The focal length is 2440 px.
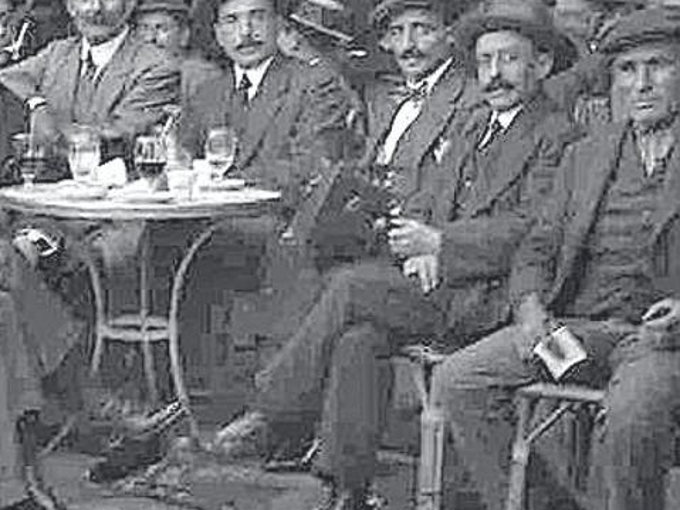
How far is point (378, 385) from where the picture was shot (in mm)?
5081

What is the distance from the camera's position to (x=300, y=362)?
203 inches

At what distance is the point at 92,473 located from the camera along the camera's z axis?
213 inches

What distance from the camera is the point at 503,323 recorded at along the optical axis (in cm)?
505

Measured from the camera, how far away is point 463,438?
4.97m

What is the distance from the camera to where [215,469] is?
5.49 m

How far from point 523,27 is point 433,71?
0.91 ft

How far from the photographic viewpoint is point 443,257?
5.09 m

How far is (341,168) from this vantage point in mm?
5479

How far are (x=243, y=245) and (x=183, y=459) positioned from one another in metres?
0.52

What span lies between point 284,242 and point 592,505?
106 cm

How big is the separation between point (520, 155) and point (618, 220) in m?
0.32

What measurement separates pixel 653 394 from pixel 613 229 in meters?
0.37

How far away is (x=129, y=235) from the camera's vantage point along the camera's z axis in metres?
5.66

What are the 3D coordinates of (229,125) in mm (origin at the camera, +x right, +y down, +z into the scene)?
(-260, -304, 5738)

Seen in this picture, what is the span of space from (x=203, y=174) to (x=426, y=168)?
1.94 ft

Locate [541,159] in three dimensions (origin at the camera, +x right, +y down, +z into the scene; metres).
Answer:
(0.41, -0.20, 5.06)

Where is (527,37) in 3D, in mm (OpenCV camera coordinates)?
(385, -449, 5082)

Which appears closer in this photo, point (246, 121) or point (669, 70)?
point (669, 70)

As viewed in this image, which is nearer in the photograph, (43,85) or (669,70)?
(669,70)
